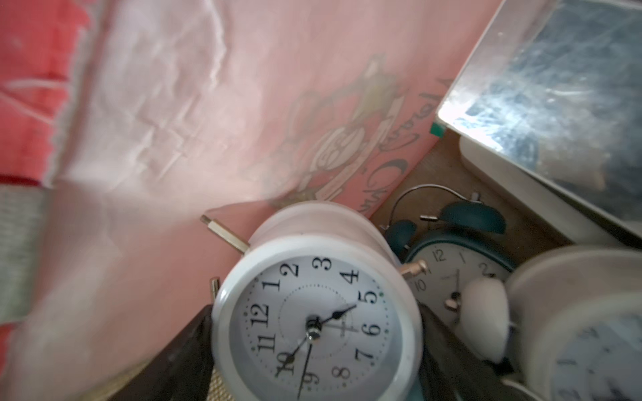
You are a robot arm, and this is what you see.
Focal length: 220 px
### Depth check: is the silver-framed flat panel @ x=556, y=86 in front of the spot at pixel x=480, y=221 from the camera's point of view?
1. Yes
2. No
1. Yes

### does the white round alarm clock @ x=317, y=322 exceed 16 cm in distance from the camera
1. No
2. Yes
1. No

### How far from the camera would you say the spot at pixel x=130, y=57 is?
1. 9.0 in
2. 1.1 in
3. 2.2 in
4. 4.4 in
3. 2.2 in

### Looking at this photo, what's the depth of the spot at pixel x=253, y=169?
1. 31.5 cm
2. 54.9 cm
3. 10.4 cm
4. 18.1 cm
3. 10.4 cm

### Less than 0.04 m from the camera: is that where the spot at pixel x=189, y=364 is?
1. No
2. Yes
1. No

